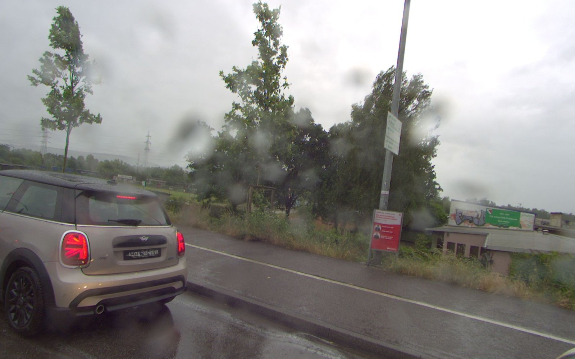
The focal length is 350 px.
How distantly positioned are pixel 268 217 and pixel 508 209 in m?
49.5

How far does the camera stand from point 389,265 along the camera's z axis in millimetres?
7699

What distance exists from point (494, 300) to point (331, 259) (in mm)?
3270

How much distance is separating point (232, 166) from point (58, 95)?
99.4 ft

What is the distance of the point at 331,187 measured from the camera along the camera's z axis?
146ft

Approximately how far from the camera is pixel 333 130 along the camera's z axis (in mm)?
40052

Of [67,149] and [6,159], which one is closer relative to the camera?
[67,149]

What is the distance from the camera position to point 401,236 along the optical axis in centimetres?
799

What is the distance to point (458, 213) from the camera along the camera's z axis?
170 ft

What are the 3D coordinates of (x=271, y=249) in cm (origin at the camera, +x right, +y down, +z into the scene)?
(-39, 164, 858)

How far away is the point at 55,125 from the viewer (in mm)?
17413

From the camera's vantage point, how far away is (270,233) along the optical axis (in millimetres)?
9324

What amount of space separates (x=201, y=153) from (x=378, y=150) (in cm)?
2163

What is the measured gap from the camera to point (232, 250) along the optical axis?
8017 mm

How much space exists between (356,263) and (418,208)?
42.9 m

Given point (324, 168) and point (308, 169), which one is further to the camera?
point (308, 169)

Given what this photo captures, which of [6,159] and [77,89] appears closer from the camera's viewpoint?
[77,89]

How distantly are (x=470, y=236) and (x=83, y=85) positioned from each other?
111ft

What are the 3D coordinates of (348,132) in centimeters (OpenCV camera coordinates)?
(562, -421, 3330)

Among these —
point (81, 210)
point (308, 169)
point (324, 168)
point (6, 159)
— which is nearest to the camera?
point (81, 210)

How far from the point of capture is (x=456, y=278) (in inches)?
285

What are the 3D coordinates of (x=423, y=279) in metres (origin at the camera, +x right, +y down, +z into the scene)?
(2.84, 2.00, 7.38)

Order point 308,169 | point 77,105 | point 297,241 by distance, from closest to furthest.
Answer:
point 297,241 → point 77,105 → point 308,169
